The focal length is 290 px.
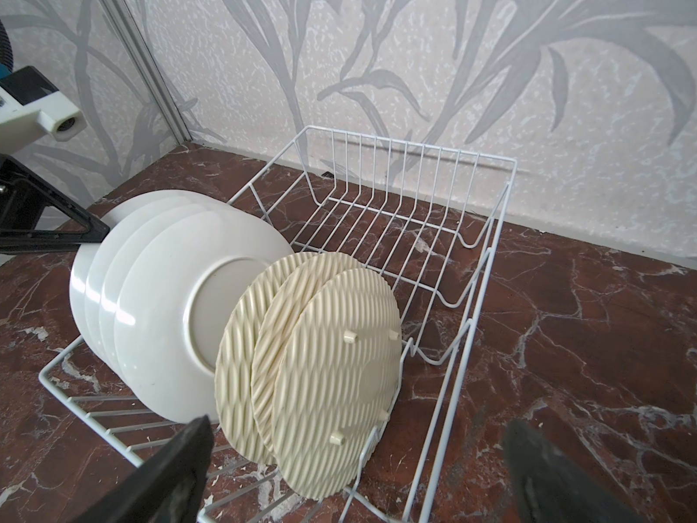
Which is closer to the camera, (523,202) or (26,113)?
(26,113)

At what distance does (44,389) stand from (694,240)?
2.961 ft

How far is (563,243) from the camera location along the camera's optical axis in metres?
0.438

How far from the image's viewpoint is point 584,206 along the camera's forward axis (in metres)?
0.450

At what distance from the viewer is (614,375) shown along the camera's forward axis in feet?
1.047

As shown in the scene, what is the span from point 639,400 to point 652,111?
0.313m

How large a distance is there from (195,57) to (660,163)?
0.822 m

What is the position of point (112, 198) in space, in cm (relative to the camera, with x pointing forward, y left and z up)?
(64.5, 50.7, 12.7)

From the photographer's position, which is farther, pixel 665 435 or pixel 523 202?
pixel 523 202

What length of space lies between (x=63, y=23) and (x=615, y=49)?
907 mm

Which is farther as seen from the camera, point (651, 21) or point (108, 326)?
point (651, 21)

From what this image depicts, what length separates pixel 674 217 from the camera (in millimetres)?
401

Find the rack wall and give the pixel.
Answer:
(489, 253)

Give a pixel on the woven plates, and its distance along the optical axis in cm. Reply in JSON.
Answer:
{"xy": [330, 362], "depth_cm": 20.9}

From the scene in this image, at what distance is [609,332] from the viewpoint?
0.349m

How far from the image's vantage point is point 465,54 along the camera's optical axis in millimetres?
400

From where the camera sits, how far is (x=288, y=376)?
0.619 ft

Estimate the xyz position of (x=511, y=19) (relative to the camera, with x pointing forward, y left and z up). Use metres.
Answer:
(0.355, -0.199, 0.274)

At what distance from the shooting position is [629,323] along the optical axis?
0.353 metres
